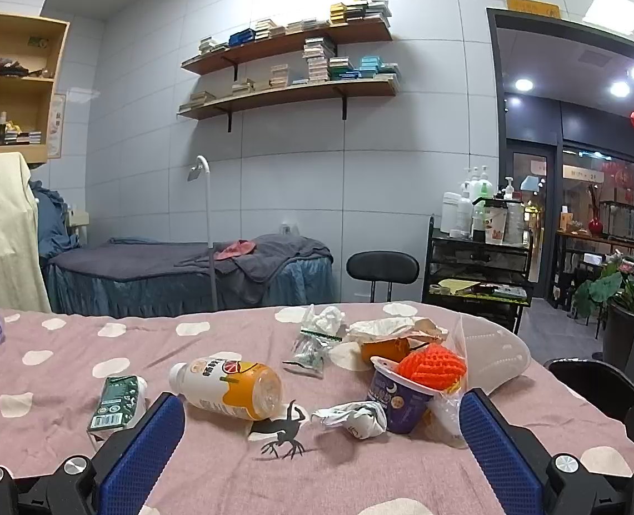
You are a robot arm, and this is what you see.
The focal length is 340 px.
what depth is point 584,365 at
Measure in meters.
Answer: 0.503 m.
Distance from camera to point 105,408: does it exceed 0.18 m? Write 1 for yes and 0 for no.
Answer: 1
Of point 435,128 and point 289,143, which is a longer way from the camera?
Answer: Point 289,143.
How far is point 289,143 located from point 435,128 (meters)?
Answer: 0.733 m.
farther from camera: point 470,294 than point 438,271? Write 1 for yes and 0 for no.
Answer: 0
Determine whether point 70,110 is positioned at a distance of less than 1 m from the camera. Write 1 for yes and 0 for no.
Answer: 0
